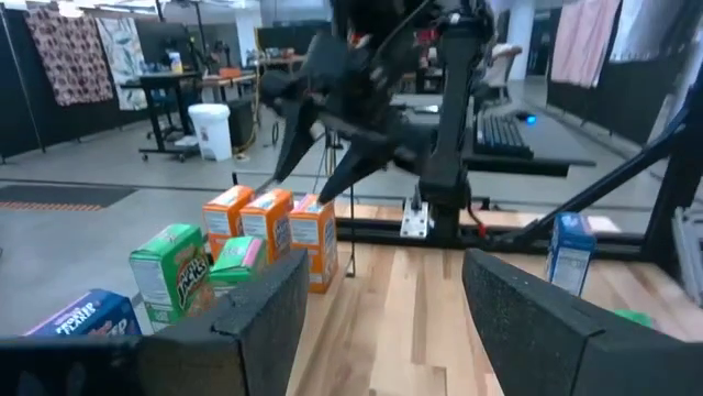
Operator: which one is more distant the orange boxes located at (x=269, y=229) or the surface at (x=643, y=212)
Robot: the surface at (x=643, y=212)
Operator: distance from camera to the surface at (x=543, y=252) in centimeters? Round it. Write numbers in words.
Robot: sixty-five centimetres
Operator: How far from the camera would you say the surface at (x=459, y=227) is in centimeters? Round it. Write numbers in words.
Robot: seventy-one centimetres
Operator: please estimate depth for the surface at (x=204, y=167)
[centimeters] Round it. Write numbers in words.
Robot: three hundred ninety-five centimetres
